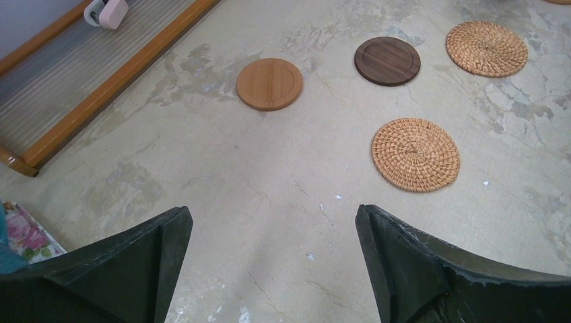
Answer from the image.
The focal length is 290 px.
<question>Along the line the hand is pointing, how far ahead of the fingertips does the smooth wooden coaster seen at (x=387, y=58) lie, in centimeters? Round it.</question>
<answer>About 30 centimeters, forward only.</answer>
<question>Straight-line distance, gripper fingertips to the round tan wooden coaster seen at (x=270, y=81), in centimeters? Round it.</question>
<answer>That's about 28 centimeters.</answer>
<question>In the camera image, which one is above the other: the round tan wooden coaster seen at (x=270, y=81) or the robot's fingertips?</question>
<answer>In the camera image, the round tan wooden coaster seen at (x=270, y=81) is above the robot's fingertips.</answer>
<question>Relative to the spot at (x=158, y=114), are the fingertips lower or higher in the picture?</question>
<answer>In the picture, the fingertips appear lower than the spot at (x=158, y=114).</answer>
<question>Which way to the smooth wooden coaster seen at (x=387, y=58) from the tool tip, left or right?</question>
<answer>For the smooth wooden coaster seen at (x=387, y=58), it's right.</answer>
